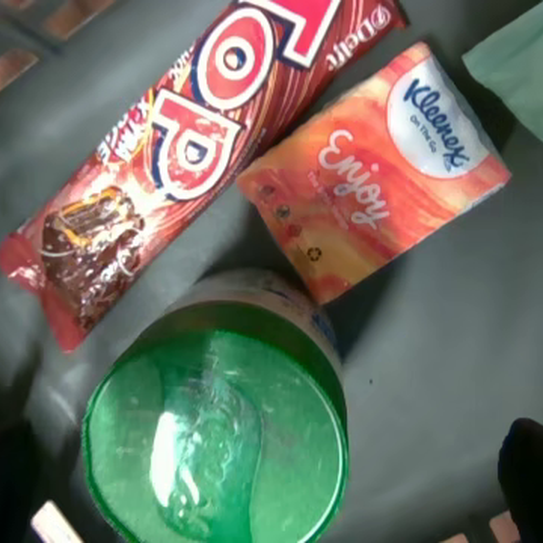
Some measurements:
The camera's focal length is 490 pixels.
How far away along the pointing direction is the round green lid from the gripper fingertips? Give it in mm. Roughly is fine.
14 mm.
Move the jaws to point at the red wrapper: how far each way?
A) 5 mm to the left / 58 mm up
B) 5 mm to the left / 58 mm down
A
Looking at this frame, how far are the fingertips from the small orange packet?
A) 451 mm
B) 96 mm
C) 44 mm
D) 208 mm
B
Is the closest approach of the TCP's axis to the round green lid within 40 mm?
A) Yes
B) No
A
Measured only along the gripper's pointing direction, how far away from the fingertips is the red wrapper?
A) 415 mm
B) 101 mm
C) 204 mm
B
